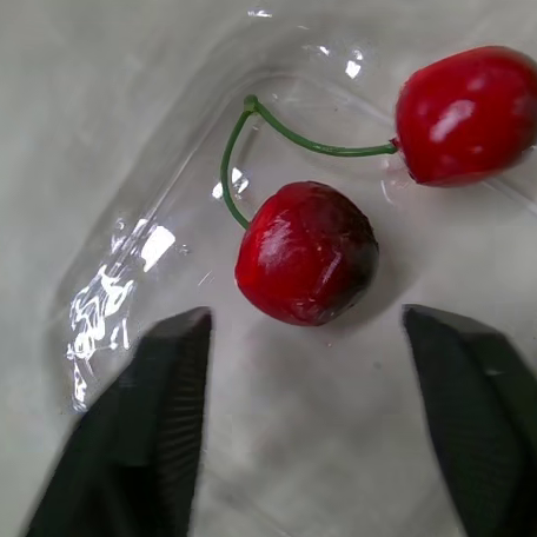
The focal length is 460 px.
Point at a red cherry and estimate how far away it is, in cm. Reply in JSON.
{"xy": [310, 250], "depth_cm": 9.8}
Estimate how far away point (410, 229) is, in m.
0.115
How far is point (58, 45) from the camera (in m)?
0.137
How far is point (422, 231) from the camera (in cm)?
11.5
